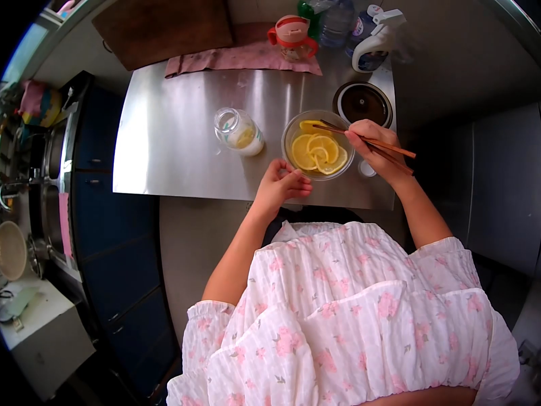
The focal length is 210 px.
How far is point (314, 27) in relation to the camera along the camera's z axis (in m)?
0.384

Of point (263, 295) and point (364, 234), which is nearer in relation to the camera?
point (263, 295)

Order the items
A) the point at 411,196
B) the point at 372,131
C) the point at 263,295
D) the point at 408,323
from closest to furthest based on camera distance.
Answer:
the point at 408,323, the point at 263,295, the point at 372,131, the point at 411,196

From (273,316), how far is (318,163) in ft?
1.051

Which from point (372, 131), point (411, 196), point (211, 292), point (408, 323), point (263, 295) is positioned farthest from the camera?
point (211, 292)

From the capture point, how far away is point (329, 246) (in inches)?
10.88

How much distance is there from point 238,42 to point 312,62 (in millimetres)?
207

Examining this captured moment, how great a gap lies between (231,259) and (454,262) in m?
0.367

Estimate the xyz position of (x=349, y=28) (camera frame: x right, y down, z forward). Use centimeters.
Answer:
(16.6, -41.0, 33.0)

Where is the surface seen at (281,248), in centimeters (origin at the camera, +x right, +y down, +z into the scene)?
(1.3, 5.8, 26.4)

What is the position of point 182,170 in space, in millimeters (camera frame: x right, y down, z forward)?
(-770, -283, 1681)

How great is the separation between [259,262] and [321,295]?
0.087m

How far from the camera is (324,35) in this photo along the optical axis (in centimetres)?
38.2

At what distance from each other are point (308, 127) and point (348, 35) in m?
0.275

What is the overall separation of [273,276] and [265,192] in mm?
169

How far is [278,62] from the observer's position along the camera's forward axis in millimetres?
430

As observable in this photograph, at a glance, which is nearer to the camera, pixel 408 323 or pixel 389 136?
pixel 408 323

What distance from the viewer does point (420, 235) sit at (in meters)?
0.299

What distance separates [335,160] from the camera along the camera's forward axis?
0.396m

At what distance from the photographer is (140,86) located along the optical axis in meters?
1.410

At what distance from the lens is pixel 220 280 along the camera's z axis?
34.0 cm

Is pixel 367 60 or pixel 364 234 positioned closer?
pixel 364 234

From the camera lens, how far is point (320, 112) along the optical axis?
15.28 inches
